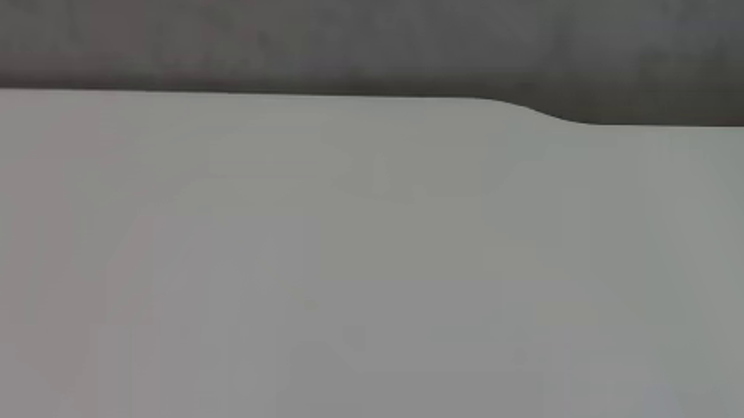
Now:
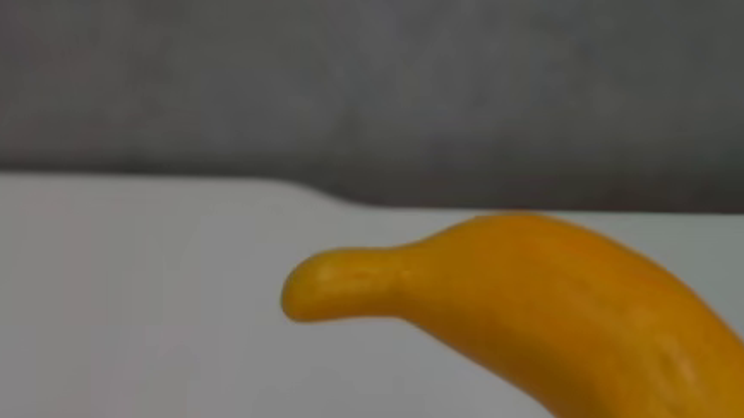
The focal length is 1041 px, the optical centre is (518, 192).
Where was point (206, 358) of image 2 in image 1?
[434, 278]
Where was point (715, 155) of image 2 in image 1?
out of view
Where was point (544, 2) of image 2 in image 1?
out of view
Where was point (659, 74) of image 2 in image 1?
out of view
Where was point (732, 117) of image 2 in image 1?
out of view
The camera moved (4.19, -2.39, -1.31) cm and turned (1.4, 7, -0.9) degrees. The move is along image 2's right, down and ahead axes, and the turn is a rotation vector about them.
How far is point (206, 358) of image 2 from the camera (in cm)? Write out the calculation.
In image 1: (434, 278)
Lens distortion: small
Corrected for the turn = (434, 278) rotated by (-1.4, -7, 0.9) degrees = (302, 303)
Parallax in x = 302 - 206 = 96 px
Pixels from centre = 302 - 518 = -216 px
Depth = (focal length * move right - pixels from centre * move ahead) / parallax = (1041 * 4.19 - (-216) * (-1.31)) / 96 = (4361.79 - 282.96) / 96 = 4078.83 / 96 = 42.5 cm
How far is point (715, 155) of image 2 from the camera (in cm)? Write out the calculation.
In image 1: out of view, so can't triangulate
Estimated depth ≈ 60.0 cm
